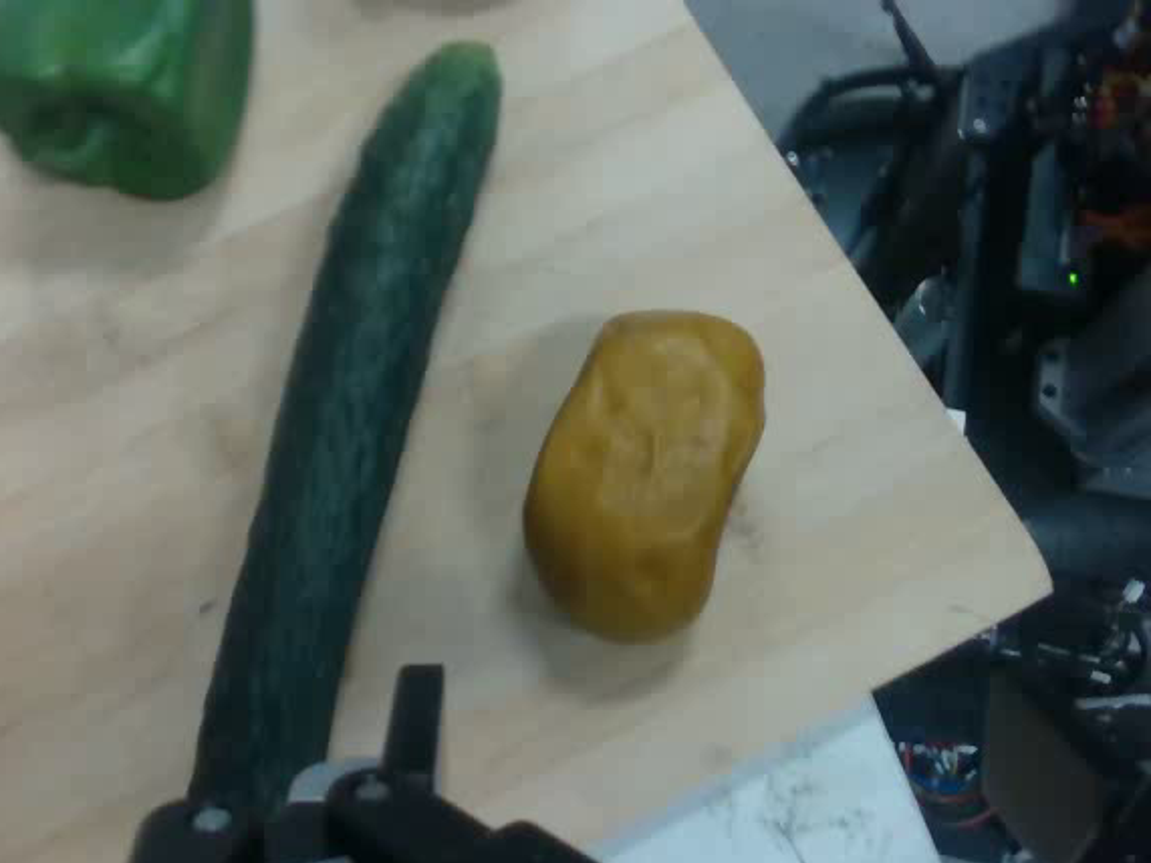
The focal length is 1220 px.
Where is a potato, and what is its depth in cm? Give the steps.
Pixel: (648, 472)
Edges: (588, 631), (692, 313)
Size in the image = sqrt((692 - 588)^2 + (631 - 313)^2) = 335 px
Physical size ≈ 9.0 cm
Distance = focal length * physical size / size in the image = 1220 * 9.0 / 335 = 32.8 cm
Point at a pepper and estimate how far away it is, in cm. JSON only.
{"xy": [113, 81], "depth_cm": 32.9}
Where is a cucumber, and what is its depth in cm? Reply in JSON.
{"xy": [355, 402], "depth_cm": 32.4}
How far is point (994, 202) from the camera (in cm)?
69.9
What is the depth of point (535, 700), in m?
0.345
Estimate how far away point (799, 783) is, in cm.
34.4
